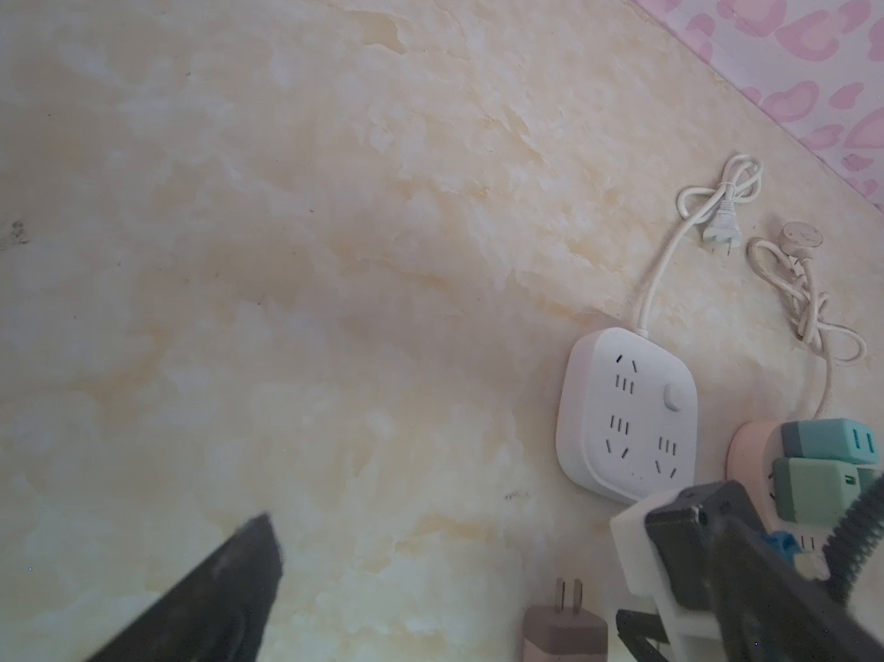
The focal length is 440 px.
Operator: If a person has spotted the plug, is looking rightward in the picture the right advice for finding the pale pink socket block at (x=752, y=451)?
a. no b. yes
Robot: b
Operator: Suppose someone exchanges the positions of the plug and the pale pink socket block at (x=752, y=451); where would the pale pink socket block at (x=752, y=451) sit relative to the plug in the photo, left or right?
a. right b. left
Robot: b
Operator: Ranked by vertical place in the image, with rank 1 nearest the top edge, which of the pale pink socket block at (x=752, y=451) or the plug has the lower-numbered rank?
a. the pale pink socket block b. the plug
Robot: a
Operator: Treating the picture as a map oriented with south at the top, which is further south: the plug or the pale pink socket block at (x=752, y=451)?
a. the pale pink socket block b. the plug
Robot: a
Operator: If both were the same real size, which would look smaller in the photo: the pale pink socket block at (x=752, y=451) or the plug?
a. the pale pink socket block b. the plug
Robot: a
